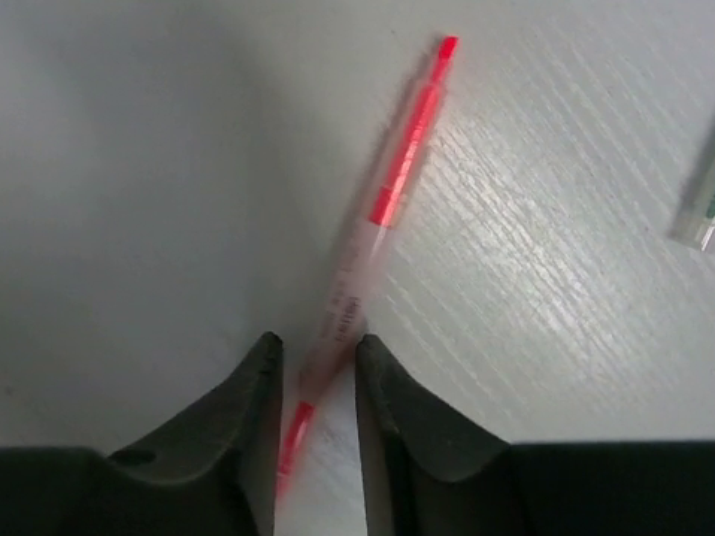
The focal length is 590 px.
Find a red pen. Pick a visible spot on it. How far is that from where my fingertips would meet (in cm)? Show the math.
Where the fingertips would meet: at (318, 350), depth ≈ 14.9 cm
Red pen: at (364, 257), depth ≈ 14.5 cm
Forward = object depth - fingertip depth = 14.5 - 14.9 = -0.4 cm
Right of the fingertips ≈ 1.1 cm
Down from the fingertips ≈ -2.3 cm
Straight-line distance = √(forward² + right² + down²) = √((-0.4)² + 1.1² + (-2.3)²) = 2.6 cm
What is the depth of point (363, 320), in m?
0.148
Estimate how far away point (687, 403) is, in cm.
15.3
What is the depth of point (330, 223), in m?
0.143
